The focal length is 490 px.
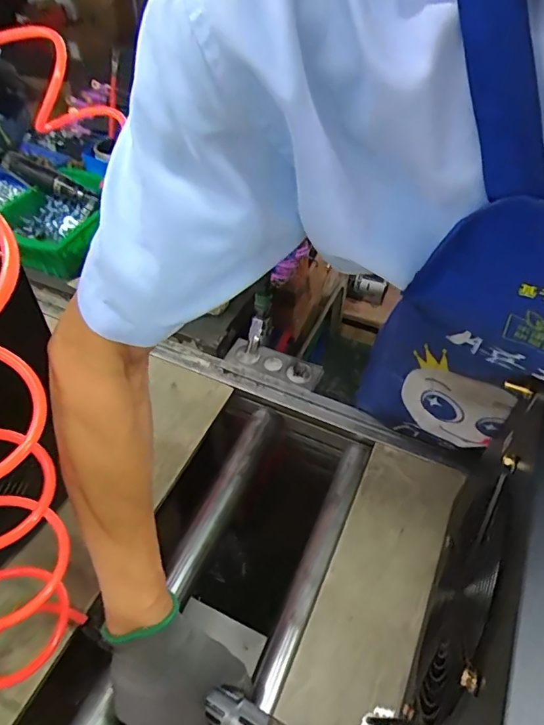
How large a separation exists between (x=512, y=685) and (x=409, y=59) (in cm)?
29.7

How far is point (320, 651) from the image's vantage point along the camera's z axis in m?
0.50

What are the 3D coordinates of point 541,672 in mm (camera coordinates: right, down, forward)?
(139, 160, 250)

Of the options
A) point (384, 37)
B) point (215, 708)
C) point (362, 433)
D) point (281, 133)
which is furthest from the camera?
point (362, 433)

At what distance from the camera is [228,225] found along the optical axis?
0.27 metres

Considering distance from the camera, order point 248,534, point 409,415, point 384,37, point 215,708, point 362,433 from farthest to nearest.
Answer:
point 248,534 → point 362,433 → point 409,415 → point 215,708 → point 384,37

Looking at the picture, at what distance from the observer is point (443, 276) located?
28.3 cm

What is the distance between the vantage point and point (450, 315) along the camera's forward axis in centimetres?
33.2

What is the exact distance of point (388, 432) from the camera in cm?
68.5

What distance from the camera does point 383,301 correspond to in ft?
5.70

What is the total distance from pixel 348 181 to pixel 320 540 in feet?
1.56

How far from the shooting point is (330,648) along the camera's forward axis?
50.5 centimetres

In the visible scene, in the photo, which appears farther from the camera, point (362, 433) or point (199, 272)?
point (362, 433)

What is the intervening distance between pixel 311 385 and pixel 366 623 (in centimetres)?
34.5

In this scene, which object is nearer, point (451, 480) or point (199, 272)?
point (199, 272)

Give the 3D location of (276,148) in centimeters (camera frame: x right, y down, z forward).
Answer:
(0.3, -10.9, 24.7)

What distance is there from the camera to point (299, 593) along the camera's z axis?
1.843 feet

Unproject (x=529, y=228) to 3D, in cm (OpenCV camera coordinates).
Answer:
(12.0, -6.3, 22.6)

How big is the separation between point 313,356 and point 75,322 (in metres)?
1.44

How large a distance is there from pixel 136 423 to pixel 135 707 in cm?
24.7

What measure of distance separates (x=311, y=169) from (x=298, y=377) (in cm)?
54.4

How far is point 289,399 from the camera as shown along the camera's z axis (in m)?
0.74

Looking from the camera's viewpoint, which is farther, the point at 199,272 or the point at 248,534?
the point at 248,534
